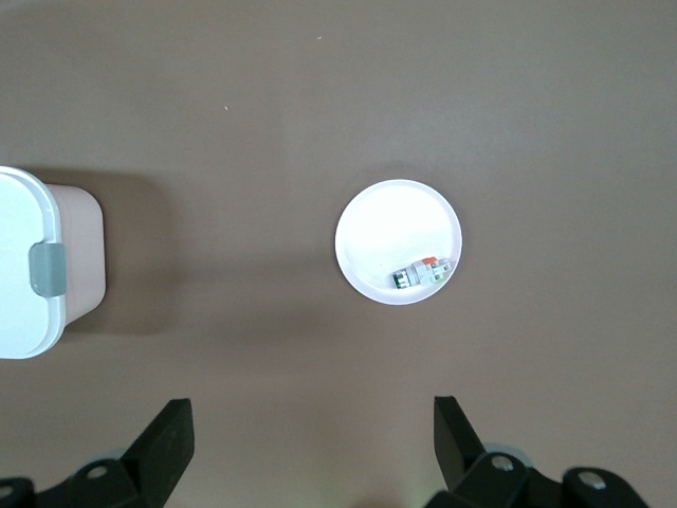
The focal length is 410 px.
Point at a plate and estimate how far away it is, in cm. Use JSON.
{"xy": [398, 222], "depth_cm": 60.9}
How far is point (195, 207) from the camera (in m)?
0.623
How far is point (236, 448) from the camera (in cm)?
68.3
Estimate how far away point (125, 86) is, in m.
0.600
